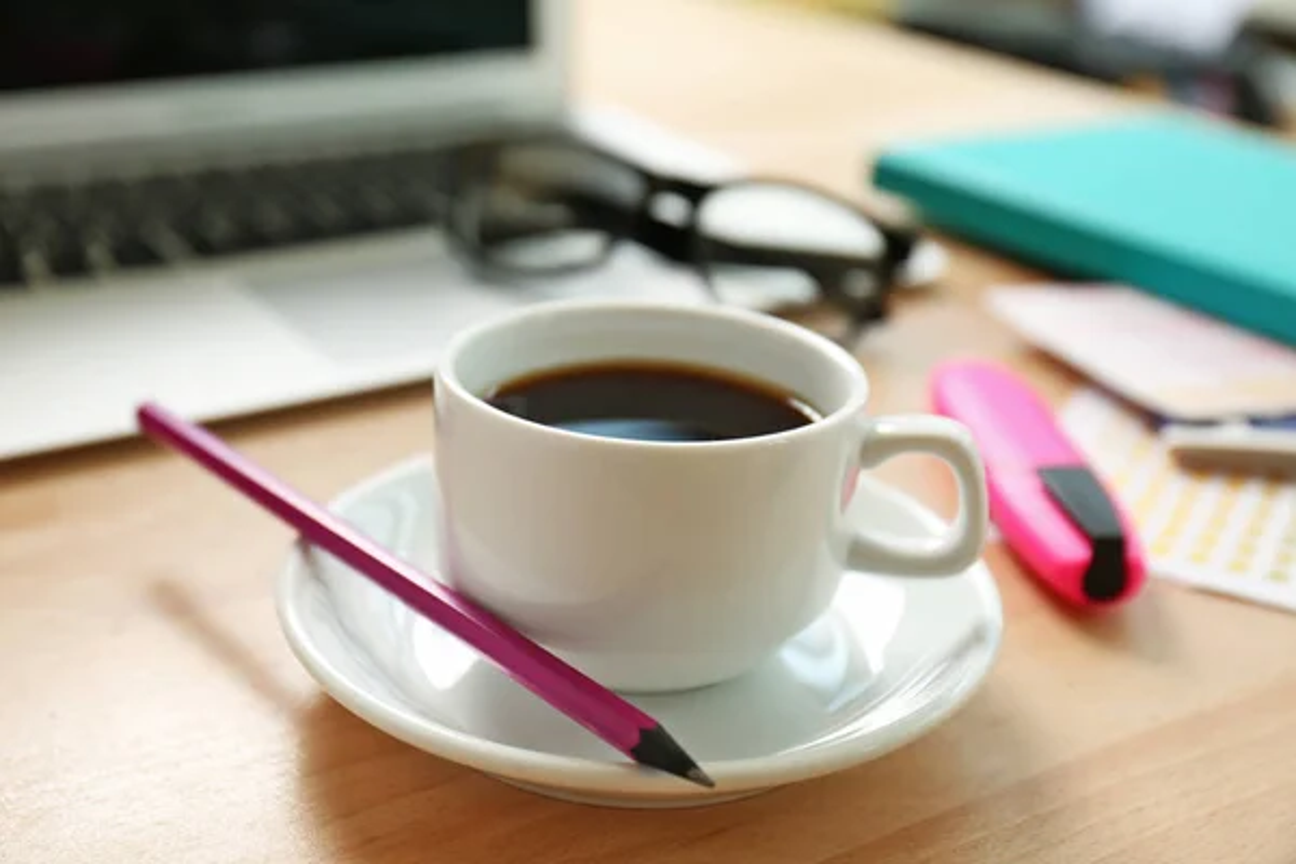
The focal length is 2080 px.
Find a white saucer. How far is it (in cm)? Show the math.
Pixel: (718, 726)
Edge pixels: (290, 642), (977, 681)
Span in the image = sqrt((977 - 290)^2 + (681 - 642)^2) = 688 px
Actual span ≈ 13.8 cm
Depth = focal length * actual span / span in the image = 2080 * 13.8 / 688 = 41.7 cm
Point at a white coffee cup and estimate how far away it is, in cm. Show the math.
Pixel: (672, 508)
Edge pixels: (439, 482), (983, 513)
Span in the image = sqrt((983 - 439)^2 + (513 - 482)^2) = 545 px
Actual span ≈ 10.6 cm
Depth = focal length * actual span / span in the image = 2080 * 10.6 / 545 = 40.5 cm
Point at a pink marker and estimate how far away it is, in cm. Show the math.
Pixel: (1042, 487)
Edge pixels: (957, 361), (1122, 601)
Span in the image = sqrt((1122 - 957)^2 + (601 - 361)^2) = 291 px
Actual span ≈ 6.8 cm
Depth = focal length * actual span / span in the image = 2080 * 6.8 / 291 = 48.6 cm
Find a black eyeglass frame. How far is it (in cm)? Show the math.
Pixel: (687, 232)
Edge pixels: (450, 189), (899, 266)
Span in the image = sqrt((899 - 450)^2 + (266 - 189)^2) = 456 px
Actual span ≈ 14.1 cm
Depth = focal length * actual span / span in the image = 2080 * 14.1 / 456 = 64.3 cm
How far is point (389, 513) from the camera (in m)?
0.467
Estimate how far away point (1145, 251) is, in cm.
63.8
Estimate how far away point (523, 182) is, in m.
0.662
